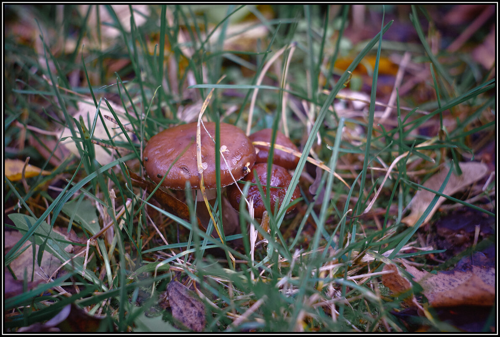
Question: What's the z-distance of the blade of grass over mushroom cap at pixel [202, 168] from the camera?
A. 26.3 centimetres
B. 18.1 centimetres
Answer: B.

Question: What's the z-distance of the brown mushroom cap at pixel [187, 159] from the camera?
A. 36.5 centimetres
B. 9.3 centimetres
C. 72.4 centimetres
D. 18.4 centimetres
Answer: D.

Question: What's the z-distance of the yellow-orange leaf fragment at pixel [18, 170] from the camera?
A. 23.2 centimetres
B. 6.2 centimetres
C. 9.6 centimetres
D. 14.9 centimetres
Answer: A.

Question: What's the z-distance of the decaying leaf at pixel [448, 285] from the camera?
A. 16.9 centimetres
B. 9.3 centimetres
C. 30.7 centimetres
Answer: A.

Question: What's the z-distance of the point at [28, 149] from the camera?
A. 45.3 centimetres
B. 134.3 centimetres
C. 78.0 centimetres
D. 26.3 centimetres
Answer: D.

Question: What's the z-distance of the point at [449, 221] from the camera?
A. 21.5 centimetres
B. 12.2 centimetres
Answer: A.

